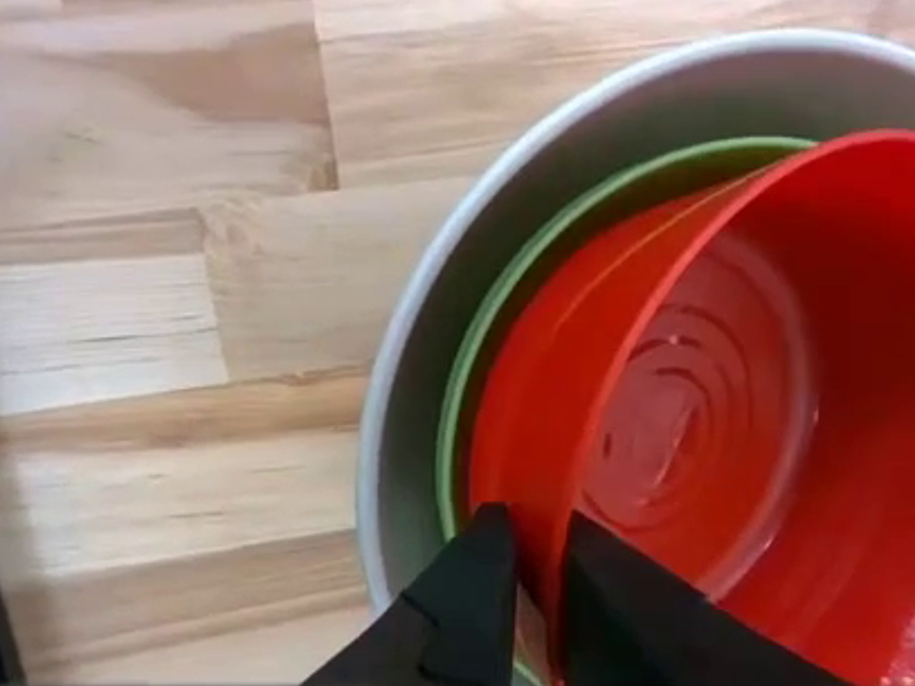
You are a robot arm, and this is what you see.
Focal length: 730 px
Of the whitish-grey bowl at pixel (x=684, y=100) and the green bowl at pixel (x=461, y=399), the object with the larger distance to the gripper's fingertips is the whitish-grey bowl.
Horizontal direction the red bowl at pixel (x=796, y=403) must be moved in the image to align with the gripper: left.
Sliding the red bowl at pixel (x=796, y=403) over to the whitish-grey bowl at pixel (x=684, y=100) would move it in the image in this vertical direction: up.
